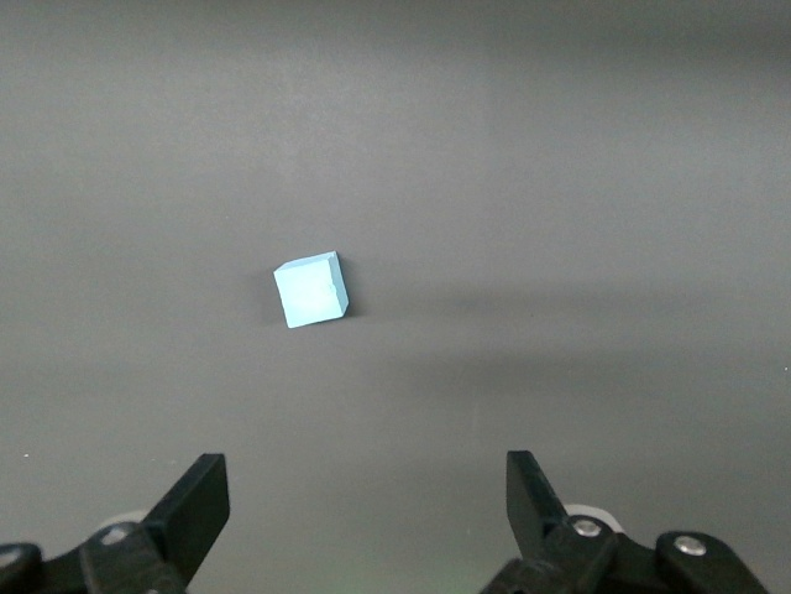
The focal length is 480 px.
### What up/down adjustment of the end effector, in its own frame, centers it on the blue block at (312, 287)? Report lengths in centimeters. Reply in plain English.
It's 4.8 cm up.

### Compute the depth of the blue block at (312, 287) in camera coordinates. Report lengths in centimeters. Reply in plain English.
49.4 cm from the camera.

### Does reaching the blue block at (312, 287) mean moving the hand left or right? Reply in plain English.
Left, that's it.

